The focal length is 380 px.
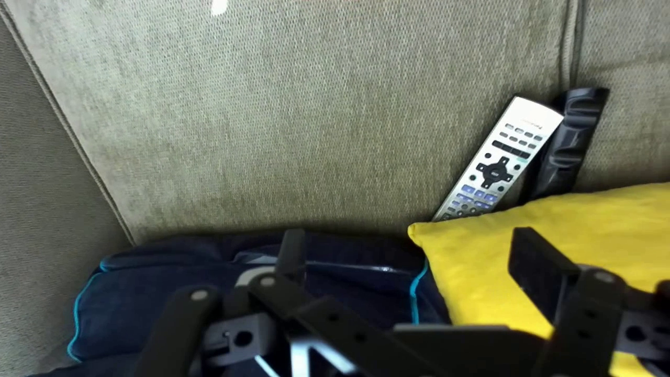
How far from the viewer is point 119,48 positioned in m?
0.392

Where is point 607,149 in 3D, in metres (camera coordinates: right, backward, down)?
(0.261, -0.372, -0.041)

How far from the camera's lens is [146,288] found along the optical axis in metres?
0.431

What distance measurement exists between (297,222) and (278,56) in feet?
0.634

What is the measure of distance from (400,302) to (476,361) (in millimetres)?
303

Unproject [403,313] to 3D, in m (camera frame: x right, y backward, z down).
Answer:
(0.064, -0.371, 0.118)

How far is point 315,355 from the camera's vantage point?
9.6 centimetres

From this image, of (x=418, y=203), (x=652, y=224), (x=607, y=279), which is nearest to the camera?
(x=607, y=279)

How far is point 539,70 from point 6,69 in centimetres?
56.0

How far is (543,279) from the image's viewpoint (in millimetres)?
134

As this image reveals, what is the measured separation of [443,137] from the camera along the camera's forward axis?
390mm

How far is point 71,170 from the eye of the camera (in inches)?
19.44

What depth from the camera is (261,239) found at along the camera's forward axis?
0.447 meters

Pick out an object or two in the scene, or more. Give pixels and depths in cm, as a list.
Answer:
- silver remote (497, 162): 37.4 cm
- yellow cushion (592, 225): 34.1 cm
- black remote (568, 141): 35.8 cm

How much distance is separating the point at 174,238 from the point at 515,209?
39.7 centimetres

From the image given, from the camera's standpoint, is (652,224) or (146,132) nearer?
(652,224)

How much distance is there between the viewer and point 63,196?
0.487 meters

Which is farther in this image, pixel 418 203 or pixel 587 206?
pixel 418 203
